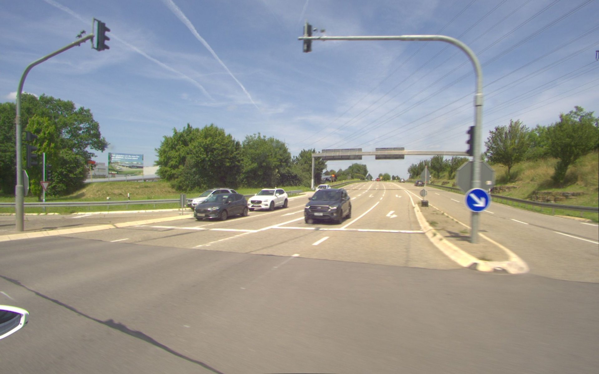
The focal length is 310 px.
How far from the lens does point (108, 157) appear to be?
4427 centimetres

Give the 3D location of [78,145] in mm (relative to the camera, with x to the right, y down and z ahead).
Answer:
(-29721, -6160, 41115)

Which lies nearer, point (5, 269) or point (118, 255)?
point (5, 269)

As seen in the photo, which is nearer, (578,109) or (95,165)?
(578,109)

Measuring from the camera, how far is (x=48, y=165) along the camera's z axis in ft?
94.1

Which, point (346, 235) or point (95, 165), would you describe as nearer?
point (346, 235)

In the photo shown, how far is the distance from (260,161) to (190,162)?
13479 millimetres

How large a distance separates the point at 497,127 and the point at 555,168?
570 inches

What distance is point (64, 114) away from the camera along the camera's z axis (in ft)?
138

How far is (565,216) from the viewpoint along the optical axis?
66.7 feet

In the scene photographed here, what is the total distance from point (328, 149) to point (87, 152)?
38614 millimetres

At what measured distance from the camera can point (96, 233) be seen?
11758mm

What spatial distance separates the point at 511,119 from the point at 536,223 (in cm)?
2984

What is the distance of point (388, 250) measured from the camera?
27.4 feet

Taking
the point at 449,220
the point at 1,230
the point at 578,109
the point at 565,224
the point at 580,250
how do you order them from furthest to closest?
the point at 578,109, the point at 565,224, the point at 449,220, the point at 1,230, the point at 580,250

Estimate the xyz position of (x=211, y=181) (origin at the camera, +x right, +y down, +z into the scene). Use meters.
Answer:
(-12.24, -1.48, 42.39)

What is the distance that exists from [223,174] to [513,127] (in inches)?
1550

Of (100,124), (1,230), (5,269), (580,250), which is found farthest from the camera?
(100,124)

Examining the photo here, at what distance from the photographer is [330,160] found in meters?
57.8

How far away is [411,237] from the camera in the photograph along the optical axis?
1051 centimetres

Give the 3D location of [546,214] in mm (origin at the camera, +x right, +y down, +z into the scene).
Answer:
(17751, 1494, 22091)

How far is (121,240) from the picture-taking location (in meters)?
9.99

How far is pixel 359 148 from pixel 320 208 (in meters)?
43.8
